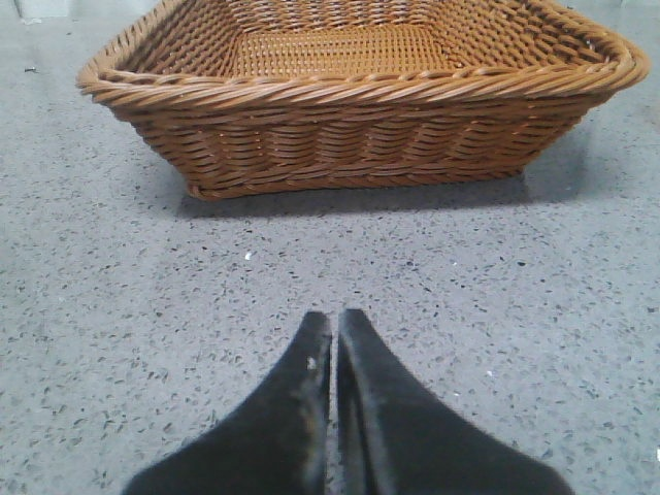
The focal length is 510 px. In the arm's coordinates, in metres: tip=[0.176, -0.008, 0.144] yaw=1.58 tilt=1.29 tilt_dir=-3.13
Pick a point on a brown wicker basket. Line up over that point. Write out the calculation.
Brown wicker basket: at (361, 129)
Spot straight below the gripper: (327, 466)
Offset right in the picture: about 0.014 m
Offset up in the picture: about 0.127 m
Picture right, in the arm's axes = (cos(yaw), sin(yaw)) = (cos(1.58), sin(1.58)) = (-0.009, 1.000)
Picture up, in the arm's axes = (-sin(yaw), cos(yaw)) = (-1.000, -0.009)
Move = offset right * picture right + offset up * picture up = 0.014 * (-0.009, 1.000) + 0.127 * (-1.000, -0.009) = (-0.127, 0.013) m
Target = tip + move = (0.176, -0.008) + (-0.127, 0.013) = (0.049, 0.005) m
Length of the move = sqrt((-0.127)^2 + 0.013^2) = 0.128 m
Lined up to begin with (within 0.02 m)? 0.128 >= 0.02, so no
